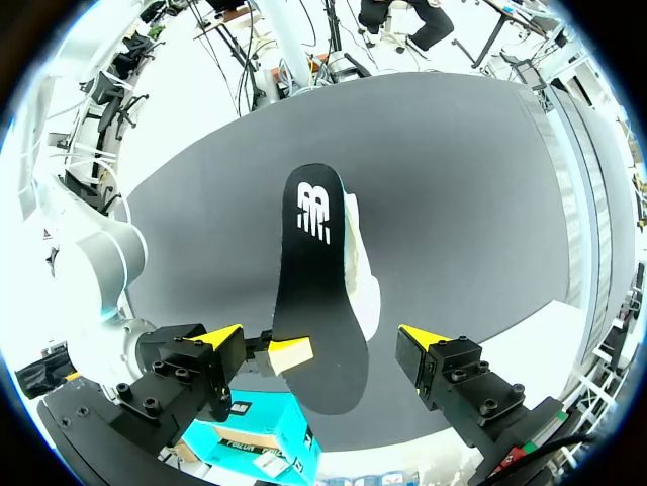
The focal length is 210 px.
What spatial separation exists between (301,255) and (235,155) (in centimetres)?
38.4

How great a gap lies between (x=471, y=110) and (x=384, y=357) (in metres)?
0.62

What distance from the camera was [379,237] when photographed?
1.308 ft

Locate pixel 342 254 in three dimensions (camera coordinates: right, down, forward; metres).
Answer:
(0.018, 0.005, 0.188)

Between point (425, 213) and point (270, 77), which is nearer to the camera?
point (425, 213)

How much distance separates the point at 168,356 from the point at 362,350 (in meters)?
0.17

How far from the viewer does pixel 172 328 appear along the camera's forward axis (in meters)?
0.18

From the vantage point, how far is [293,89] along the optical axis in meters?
0.81

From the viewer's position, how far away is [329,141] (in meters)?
0.41

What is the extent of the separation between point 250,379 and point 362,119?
2.223 feet

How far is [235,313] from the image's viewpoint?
45.6 centimetres

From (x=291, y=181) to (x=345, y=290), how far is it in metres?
0.12

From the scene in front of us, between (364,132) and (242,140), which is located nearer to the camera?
(364,132)

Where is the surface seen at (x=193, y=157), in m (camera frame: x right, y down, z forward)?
(-0.342, -0.243, 0.459)

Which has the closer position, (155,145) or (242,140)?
(242,140)

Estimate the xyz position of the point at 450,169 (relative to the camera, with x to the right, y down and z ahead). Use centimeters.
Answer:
(27.0, -16.5, 36.8)

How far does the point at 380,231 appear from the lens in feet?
1.30

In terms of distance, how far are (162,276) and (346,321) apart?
57.9 centimetres

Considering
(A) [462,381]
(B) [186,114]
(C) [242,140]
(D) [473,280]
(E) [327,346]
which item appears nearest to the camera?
(A) [462,381]

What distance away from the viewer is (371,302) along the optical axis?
367 mm

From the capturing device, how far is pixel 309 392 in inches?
7.23

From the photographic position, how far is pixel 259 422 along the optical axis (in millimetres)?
333

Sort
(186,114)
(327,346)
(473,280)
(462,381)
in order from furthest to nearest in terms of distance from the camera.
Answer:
(186,114) → (473,280) → (327,346) → (462,381)
